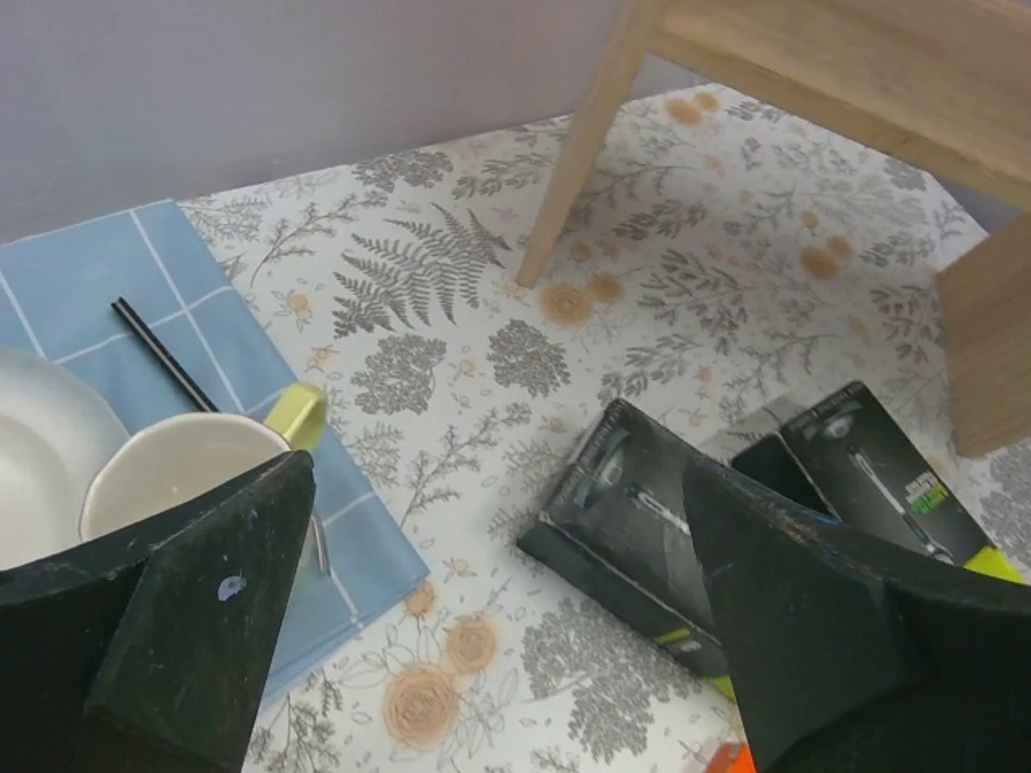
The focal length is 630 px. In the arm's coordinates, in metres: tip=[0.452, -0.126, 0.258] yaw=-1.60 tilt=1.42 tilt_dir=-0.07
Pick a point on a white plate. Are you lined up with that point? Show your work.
White plate: at (62, 434)
Going straight down, the gripper lands at: (397, 635)
Offset right in the picture ≈ -0.184 m
Offset up in the picture ≈ 0.084 m
Picture right, in the arm's axes = (cos(yaw), sin(yaw)) = (cos(-1.60), sin(-1.60)) = (-0.029, -1.000)
Picture up, in the arm's axes = (-sin(yaw), cos(yaw)) = (1.000, -0.029)
Move = offset right × picture right + offset up × picture up = -0.184 × (-0.029, -1.000) + 0.084 × (1.000, -0.029) = (0.089, 0.182) m
Target = tip + move = (0.452, -0.126) + (0.089, 0.182) = (0.541, 0.056) m
Length of the move = √(0.089² + 0.182²) = 0.203 m
Lined up (within 0.02 m)? 0.203 ≥ 0.02, so no
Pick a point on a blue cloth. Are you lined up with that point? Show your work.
Blue cloth: at (62, 277)
Going straight down, the gripper lands at: (397, 635)
Offset right in the picture ≈ -0.226 m
Offset up in the picture ≈ 0.195 m
Picture right, in the arm's axes = (cos(yaw), sin(yaw)) = (cos(-1.60), sin(-1.60)) = (-0.029, -1.000)
Picture up, in the arm's axes = (-sin(yaw), cos(yaw)) = (1.000, -0.029)
Move = offset right × picture right + offset up × picture up = -0.226 × (-0.029, -1.000) + 0.195 × (1.000, -0.029) = (0.202, 0.220) m
Target = tip + move = (0.452, -0.126) + (0.202, 0.220) = (0.654, 0.094) m
Length of the move = √(0.202² + 0.220²) = 0.299 m
Lined up (within 0.02 m)? 0.299 ≥ 0.02, so no
